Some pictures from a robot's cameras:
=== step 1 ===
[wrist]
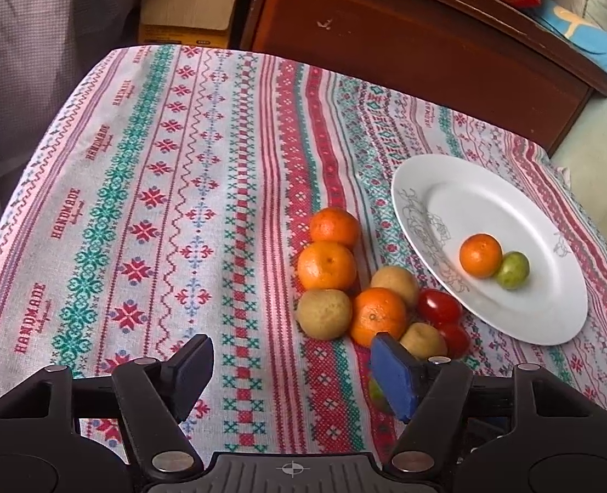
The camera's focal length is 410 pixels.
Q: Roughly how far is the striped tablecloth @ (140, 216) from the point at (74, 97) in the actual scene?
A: ~0.156 m
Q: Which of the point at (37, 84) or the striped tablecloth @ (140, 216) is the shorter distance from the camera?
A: the striped tablecloth @ (140, 216)
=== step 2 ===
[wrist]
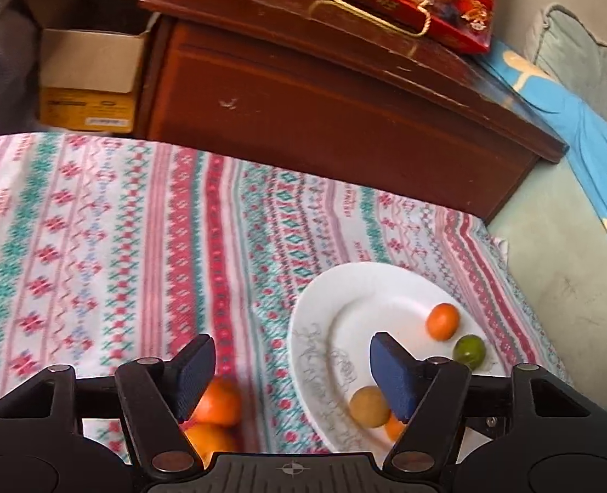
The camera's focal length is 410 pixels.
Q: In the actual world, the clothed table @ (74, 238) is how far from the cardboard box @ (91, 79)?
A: ~0.243 m
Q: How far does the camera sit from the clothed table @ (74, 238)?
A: ~0.263 m
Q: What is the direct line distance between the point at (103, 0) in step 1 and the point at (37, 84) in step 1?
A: ~0.133 m
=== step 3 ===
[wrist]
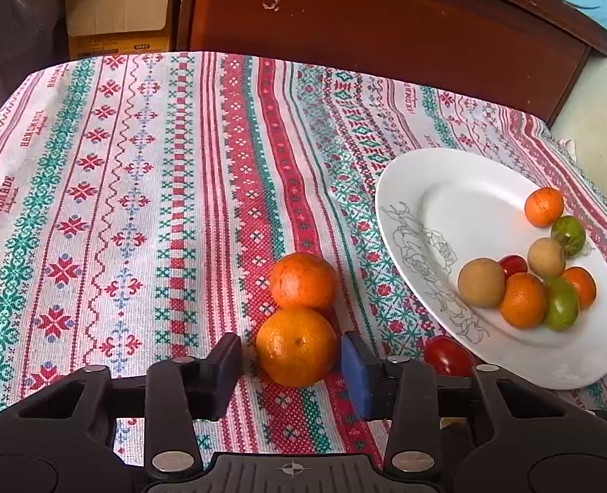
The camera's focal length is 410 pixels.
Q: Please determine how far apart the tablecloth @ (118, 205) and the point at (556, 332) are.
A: ~0.269 m
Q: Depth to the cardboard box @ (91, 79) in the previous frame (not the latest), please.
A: ~0.397 m
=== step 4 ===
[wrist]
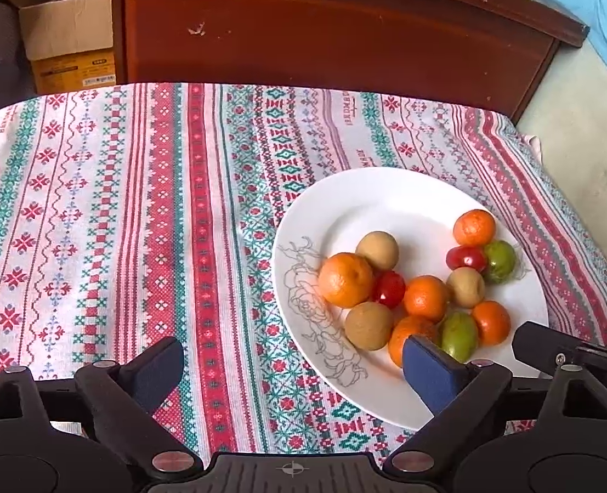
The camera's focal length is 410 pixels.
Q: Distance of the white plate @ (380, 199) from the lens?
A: ~0.307 m
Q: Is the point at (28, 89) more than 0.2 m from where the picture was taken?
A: yes
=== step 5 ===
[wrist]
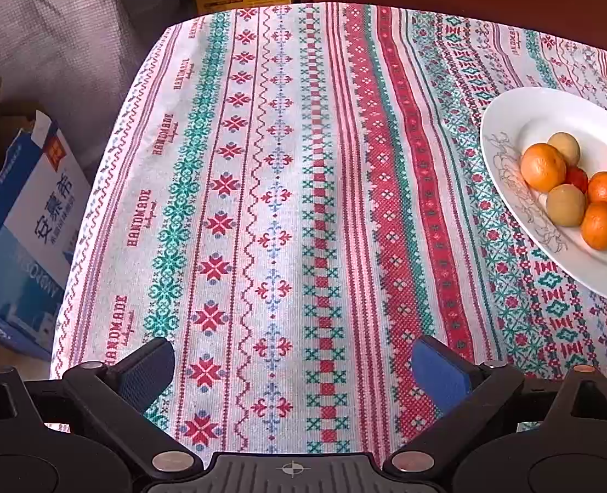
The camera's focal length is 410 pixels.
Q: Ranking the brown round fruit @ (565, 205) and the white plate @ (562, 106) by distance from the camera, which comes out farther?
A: the white plate
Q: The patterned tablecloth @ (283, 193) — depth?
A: ~0.238 m
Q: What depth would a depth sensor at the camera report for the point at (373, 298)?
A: ~0.206 m
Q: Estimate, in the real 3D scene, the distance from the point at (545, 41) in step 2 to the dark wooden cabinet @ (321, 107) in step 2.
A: ~0.507 m
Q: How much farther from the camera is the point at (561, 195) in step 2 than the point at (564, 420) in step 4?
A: 0.370 m
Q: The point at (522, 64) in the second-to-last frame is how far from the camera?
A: ~0.375 m
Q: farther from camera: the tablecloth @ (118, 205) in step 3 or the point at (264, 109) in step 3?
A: the point at (264, 109) in step 3
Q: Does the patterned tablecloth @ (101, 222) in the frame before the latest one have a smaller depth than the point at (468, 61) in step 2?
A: yes
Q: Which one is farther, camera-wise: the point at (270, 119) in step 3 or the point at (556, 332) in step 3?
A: the point at (270, 119) in step 3
